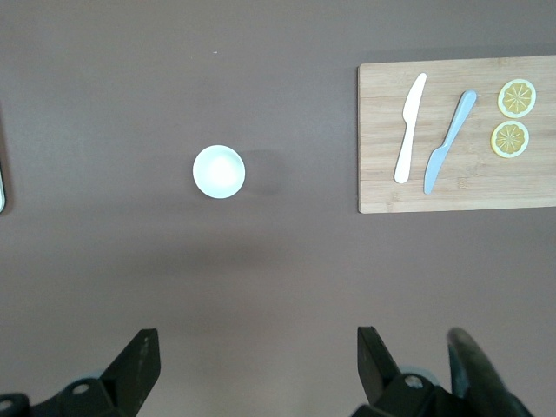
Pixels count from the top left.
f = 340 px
Input: Which lies at the greater depth: the surface at (469, 23) or the surface at (162, 351)?
Output: The surface at (162, 351)
Input: Less than 26 centimetres from the camera: is that where the surface at (234, 353) is?
Output: Nope
Input: How far is the surface at (82, 295) from where the picture was taken?
Output: Approx. 60.4 centimetres
Input: Tell me the distance from the viewpoint to the surface at (17, 174).
Output: Approx. 57.4 centimetres
Input: For the log: distance between the surface at (82, 295) and the surface at (17, 174)?
Output: Approx. 23.8 centimetres
